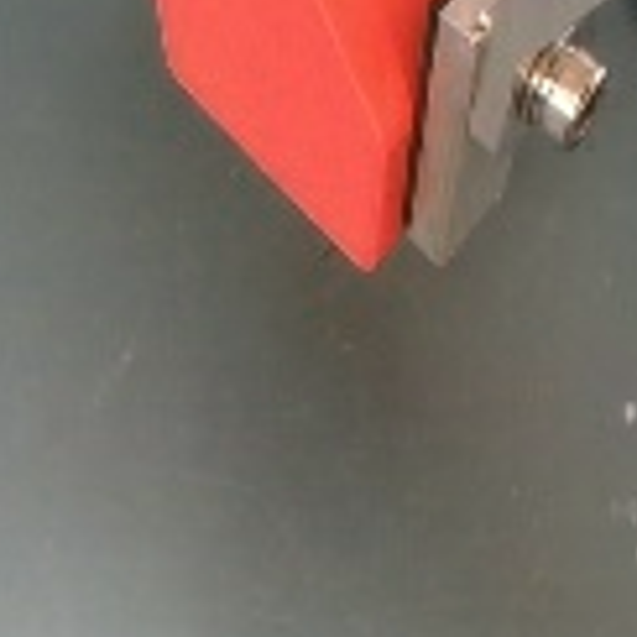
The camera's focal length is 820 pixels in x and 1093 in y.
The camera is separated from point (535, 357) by 8.3in.
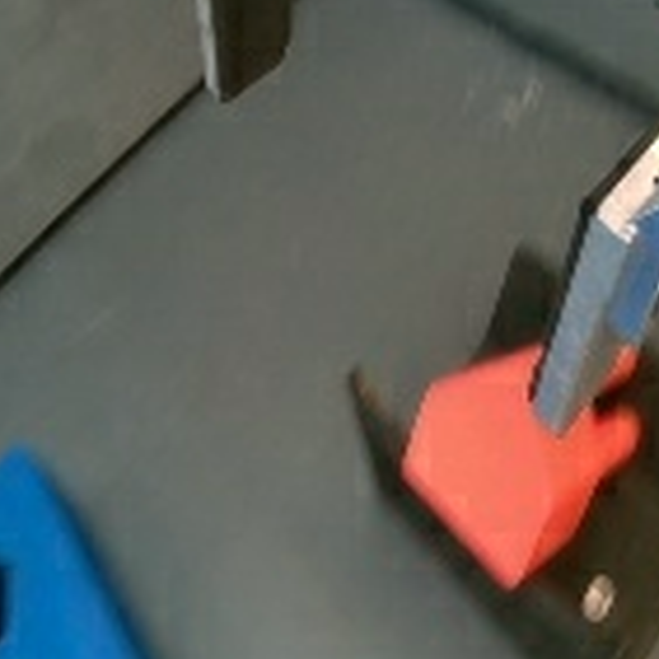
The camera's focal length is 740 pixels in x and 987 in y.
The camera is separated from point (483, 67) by 17.7in.
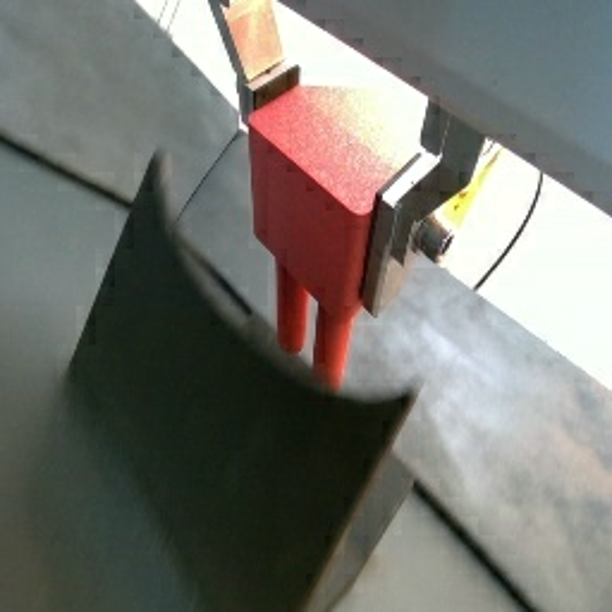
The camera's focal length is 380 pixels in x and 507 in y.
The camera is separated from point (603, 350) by 18.9in.
